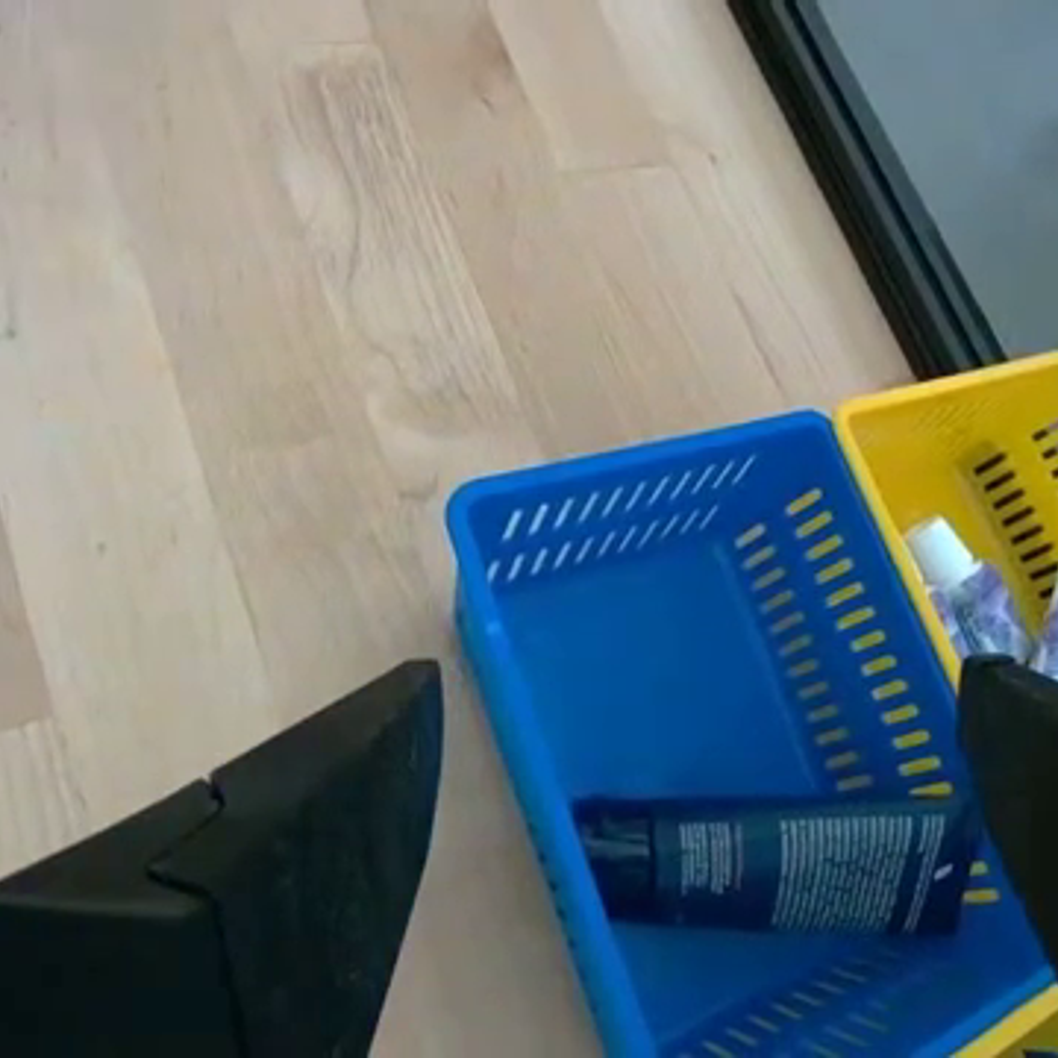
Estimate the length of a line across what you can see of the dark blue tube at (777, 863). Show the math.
Physical size ≈ 3.1 cm
Endpoints: (777, 800), (777, 930)
Size in the image = 930 − 800 = 130 px
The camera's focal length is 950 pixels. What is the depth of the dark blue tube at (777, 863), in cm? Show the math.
Distance from the camera = focal length × physical size / size in the image = 950 × 3.1 / 130 = 22.7 cm
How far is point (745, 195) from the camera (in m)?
0.358
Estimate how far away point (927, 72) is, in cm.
191.3
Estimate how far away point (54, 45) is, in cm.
27.3
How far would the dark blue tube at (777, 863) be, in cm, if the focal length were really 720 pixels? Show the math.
Distance from the camera = focal length × physical size / size in the image = 720 × 3.1 / 130 = 17.2 cm
